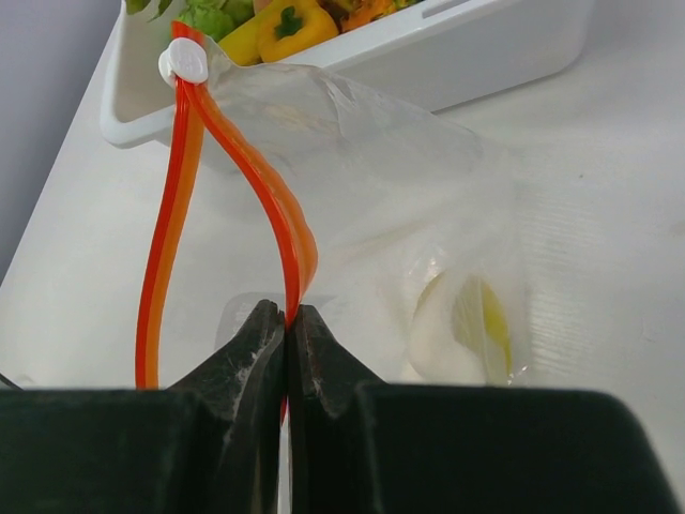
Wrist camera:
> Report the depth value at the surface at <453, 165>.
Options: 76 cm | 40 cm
40 cm
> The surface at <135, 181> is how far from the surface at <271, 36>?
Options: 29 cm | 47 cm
29 cm
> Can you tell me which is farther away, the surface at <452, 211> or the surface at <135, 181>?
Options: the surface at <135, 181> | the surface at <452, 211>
the surface at <135, 181>
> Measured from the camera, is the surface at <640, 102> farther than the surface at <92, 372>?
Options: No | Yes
No
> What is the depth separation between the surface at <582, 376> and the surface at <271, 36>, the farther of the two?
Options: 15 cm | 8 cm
8 cm
